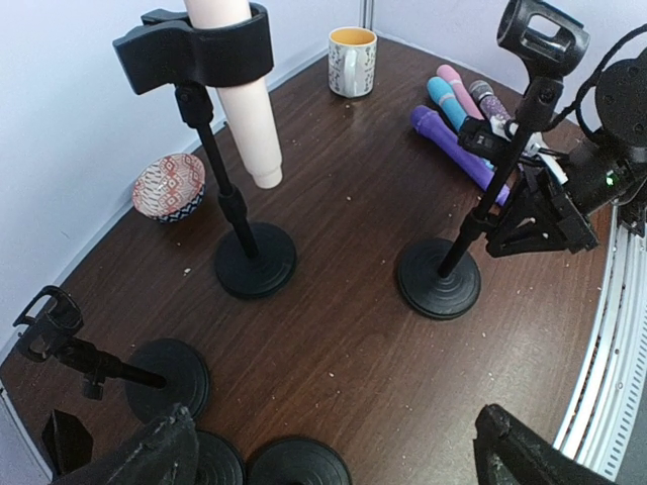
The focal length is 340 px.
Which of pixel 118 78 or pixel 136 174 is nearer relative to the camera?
pixel 118 78

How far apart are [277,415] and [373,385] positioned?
0.373ft

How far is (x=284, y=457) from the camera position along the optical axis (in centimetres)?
31.1

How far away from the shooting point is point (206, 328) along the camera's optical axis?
0.40 meters

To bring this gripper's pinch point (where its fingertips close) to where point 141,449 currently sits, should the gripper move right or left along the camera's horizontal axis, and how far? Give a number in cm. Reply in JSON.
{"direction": "left", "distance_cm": 4.7}

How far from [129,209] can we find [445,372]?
529mm

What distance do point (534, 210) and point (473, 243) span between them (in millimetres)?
210

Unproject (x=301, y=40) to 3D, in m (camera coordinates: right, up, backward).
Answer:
(-0.070, 0.478, -0.664)

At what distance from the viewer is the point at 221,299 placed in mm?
417

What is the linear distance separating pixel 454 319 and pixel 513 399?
128mm

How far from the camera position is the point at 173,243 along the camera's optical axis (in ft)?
1.51

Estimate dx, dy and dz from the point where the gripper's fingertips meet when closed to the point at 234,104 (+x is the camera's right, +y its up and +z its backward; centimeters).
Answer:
(-6.5, 14.9, -10.6)

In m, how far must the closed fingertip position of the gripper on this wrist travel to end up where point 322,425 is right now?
0.28

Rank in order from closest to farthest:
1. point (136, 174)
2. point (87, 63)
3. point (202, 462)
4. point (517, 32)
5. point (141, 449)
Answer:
point (141, 449) < point (517, 32) < point (202, 462) < point (87, 63) < point (136, 174)

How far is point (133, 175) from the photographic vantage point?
50.1cm

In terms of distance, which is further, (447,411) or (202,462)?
(447,411)

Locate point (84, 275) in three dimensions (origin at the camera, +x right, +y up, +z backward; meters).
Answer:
(-0.388, -0.034, -0.435)

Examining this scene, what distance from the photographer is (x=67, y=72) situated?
0.31 m

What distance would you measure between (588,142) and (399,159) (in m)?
0.34

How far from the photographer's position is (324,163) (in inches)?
20.84

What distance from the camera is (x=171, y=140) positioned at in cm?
53.4

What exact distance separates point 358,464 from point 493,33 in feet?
2.89

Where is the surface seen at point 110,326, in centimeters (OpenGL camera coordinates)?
(-30.7, -10.2, -39.5)

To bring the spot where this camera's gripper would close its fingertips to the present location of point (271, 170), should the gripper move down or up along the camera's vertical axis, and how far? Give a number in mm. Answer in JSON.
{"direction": "up", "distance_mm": 119}

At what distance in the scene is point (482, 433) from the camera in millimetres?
88

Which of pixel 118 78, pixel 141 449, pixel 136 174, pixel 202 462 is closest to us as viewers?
pixel 141 449

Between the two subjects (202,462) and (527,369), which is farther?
(527,369)
